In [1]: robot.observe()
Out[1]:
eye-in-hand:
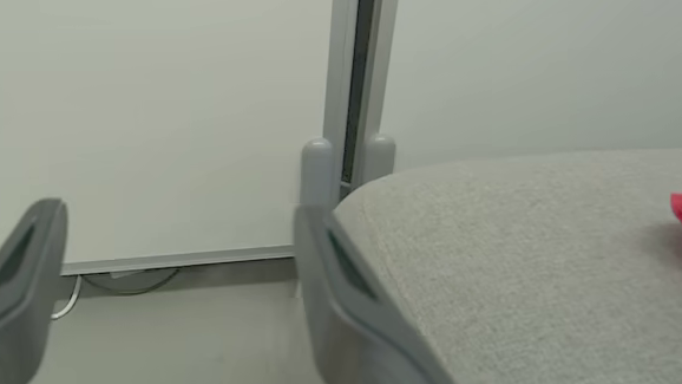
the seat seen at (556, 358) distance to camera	0.30 m
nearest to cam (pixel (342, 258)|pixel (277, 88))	pixel (342, 258)
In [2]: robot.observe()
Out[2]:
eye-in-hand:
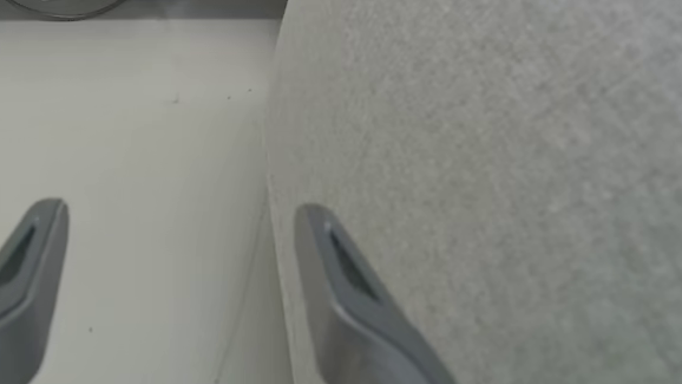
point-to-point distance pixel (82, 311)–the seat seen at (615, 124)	0.37 m
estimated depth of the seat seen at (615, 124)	0.12 m
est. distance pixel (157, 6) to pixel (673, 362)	0.65 m
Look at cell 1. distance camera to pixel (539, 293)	0.33 m
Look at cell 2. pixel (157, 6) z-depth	0.65 m
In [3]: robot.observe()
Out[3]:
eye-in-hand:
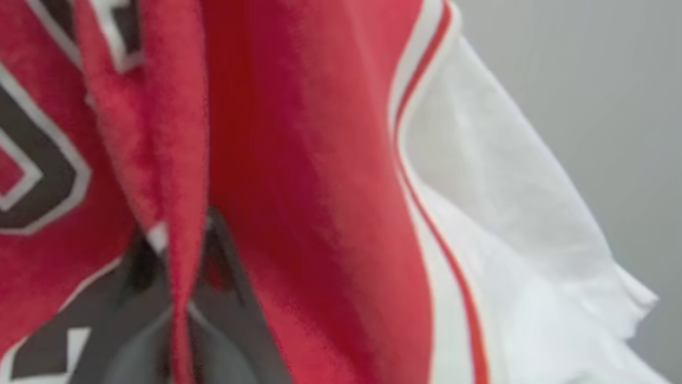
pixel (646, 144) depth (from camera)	0.59 m
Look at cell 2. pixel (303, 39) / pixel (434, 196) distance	0.14 m
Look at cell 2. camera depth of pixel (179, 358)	0.38 m
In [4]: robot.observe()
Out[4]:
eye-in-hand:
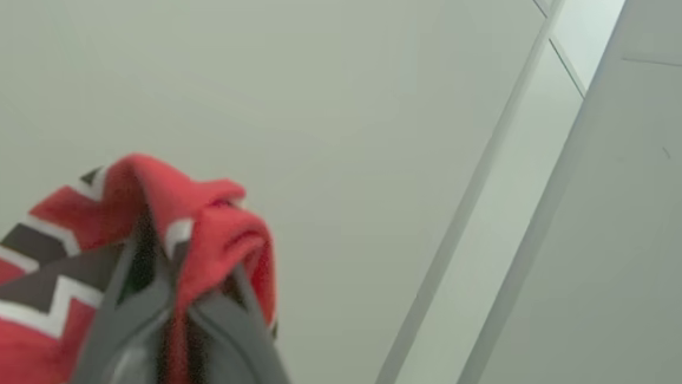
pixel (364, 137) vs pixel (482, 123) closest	pixel (364, 137)
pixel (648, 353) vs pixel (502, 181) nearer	pixel (648, 353)
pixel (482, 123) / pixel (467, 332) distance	0.38 m
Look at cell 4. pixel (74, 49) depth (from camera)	0.53 m
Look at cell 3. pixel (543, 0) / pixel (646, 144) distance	0.16 m
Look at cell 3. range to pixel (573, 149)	0.60 m
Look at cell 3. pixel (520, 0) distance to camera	0.55 m
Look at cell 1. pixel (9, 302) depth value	0.07 m
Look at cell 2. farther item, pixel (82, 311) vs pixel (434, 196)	pixel (82, 311)
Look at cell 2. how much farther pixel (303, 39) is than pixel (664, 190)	0.16 m
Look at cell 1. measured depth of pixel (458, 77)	0.76 m
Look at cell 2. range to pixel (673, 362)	0.10 m
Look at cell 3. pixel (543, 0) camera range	0.55 m
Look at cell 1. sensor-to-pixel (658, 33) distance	0.80 m
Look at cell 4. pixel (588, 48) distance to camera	1.24 m
